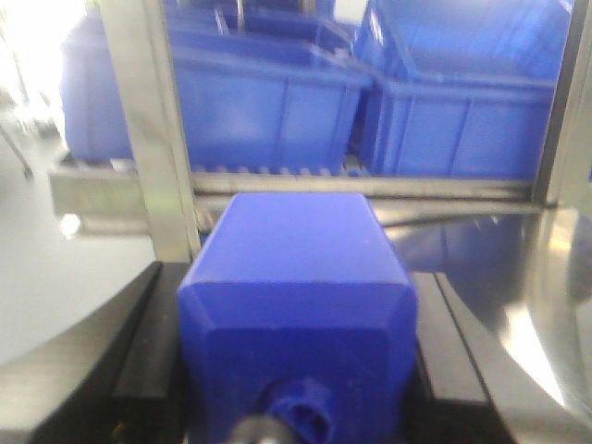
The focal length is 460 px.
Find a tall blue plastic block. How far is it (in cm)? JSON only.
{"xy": [299, 301], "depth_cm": 7.5}
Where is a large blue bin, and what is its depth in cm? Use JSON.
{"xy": [268, 105], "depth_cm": 70.6}
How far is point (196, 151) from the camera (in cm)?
70.2
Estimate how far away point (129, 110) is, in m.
0.546
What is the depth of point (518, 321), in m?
0.514
